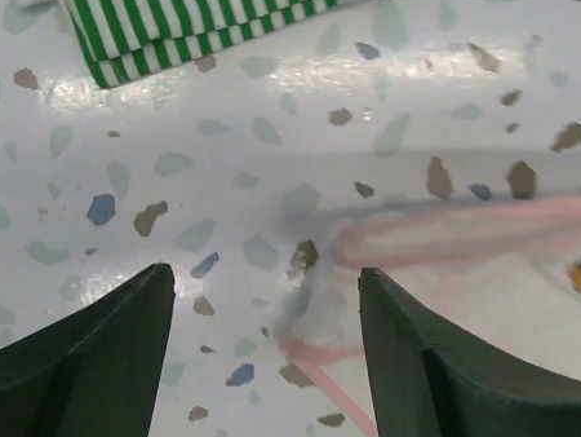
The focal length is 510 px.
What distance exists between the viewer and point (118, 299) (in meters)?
0.11

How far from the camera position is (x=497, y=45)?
0.738 ft

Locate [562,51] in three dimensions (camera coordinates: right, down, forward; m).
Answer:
(0.126, -0.077, 0.227)

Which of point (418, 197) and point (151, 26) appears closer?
point (151, 26)

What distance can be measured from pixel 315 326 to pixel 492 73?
0.14 metres

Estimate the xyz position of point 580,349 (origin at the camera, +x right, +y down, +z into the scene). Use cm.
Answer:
(14.7, 6.6, 25.6)

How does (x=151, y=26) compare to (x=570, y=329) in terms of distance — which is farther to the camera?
(x=570, y=329)

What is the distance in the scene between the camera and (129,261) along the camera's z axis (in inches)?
9.29

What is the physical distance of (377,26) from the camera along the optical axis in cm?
22.1

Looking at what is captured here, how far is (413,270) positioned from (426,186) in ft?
0.13

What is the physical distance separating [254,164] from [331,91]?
0.157ft

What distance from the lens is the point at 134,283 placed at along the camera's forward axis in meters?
0.13

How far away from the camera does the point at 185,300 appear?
0.790 ft

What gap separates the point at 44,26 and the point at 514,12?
209mm

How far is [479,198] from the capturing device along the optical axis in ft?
0.78

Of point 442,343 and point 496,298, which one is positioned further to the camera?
point 496,298

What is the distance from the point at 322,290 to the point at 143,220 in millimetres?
90

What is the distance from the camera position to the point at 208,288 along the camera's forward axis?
0.24 metres

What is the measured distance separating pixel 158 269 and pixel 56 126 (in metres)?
0.12

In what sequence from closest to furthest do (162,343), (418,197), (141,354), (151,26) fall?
(141,354) < (162,343) < (151,26) < (418,197)

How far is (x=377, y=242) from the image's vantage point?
240 millimetres

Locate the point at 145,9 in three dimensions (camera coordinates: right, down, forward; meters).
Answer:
(-0.060, -0.086, 0.204)

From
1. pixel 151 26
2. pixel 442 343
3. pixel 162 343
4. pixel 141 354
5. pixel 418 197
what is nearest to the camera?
pixel 442 343
